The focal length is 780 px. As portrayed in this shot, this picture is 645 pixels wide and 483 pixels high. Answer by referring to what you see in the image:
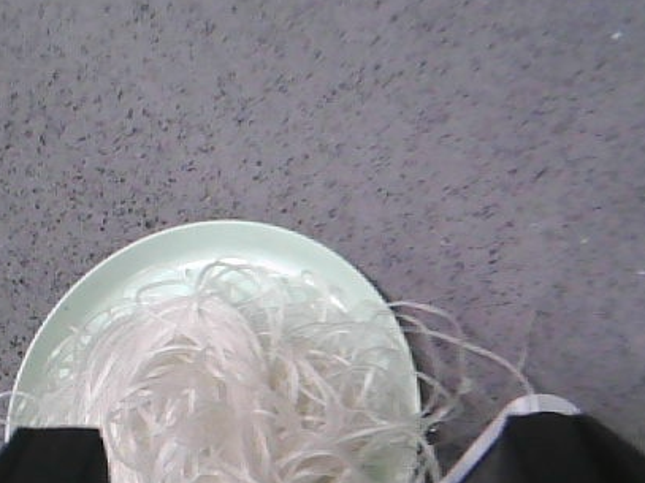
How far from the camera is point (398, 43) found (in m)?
0.429

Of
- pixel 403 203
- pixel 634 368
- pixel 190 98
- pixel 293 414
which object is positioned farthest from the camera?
pixel 190 98

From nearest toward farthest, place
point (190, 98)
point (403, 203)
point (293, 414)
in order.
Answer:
point (293, 414) → point (403, 203) → point (190, 98)

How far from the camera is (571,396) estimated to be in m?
0.347

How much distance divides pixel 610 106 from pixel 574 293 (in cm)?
10.3

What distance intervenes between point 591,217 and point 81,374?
24.5 cm

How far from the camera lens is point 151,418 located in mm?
282

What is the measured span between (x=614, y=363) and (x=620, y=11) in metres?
0.192

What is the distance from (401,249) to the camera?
379 millimetres

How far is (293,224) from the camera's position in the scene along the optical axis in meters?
0.389

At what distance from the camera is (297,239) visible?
362 millimetres

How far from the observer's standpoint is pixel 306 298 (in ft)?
1.198

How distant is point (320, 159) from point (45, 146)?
15.1cm

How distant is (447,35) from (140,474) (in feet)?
0.913

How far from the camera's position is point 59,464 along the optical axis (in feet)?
0.351

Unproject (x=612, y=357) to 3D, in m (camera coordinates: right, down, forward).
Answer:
(0.128, 0.051, 0.353)

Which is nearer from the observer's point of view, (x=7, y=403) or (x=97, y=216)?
(x=7, y=403)

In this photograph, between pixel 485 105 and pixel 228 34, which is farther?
pixel 228 34

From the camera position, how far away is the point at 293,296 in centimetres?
36.7

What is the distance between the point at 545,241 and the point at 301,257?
11.6cm

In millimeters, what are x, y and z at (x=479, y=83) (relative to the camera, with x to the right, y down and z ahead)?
(81, -82, 416)

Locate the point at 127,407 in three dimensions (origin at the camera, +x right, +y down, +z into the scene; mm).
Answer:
(-73, 63, 289)
